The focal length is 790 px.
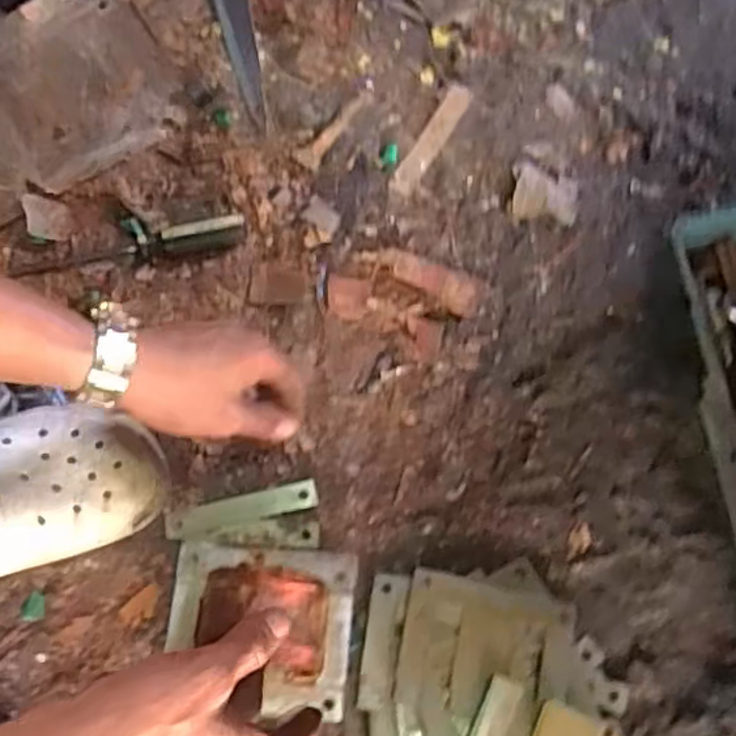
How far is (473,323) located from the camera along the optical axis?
2.031ft

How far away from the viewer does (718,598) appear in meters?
0.571

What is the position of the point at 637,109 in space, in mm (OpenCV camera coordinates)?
(222, -213, 674)

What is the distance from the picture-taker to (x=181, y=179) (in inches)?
25.39

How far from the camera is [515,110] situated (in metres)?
0.666

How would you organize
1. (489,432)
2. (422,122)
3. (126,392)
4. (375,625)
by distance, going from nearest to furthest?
(126,392) → (375,625) → (489,432) → (422,122)

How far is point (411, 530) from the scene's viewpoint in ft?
1.903

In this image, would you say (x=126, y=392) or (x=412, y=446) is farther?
(x=412, y=446)

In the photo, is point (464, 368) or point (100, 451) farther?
point (464, 368)

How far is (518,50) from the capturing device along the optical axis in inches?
27.10

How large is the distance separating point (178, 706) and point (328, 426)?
291 mm

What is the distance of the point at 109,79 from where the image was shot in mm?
661

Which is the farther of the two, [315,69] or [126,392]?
[315,69]

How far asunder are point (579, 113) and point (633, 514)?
32.9 centimetres

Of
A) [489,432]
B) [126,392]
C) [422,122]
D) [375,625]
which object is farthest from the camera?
[422,122]

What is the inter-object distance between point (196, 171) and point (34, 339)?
299 mm

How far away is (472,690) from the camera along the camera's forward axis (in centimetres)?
51.4

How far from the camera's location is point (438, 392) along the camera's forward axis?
2.007ft

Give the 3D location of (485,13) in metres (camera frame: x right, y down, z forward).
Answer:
(0.099, -0.301, 0.692)

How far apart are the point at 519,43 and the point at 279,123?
0.217m

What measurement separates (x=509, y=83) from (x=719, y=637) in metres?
0.464

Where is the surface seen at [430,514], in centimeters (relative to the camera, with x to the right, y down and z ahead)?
(4.6, 10.9, 58.4)

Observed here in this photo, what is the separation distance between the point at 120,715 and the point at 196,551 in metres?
0.185
